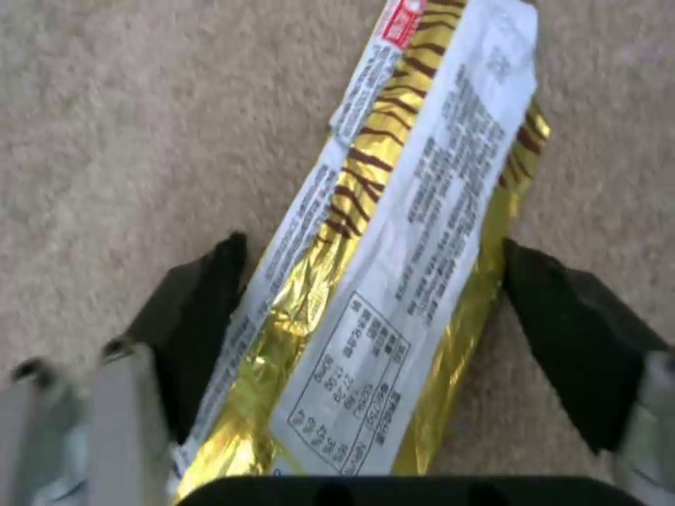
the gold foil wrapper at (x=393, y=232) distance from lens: 11.1 cm
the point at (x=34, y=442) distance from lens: 6.2 cm
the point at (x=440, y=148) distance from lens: 11.5 cm
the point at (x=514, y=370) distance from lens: 12.3 cm
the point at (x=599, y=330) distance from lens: 8.1 cm
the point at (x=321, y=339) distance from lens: 10.6 cm
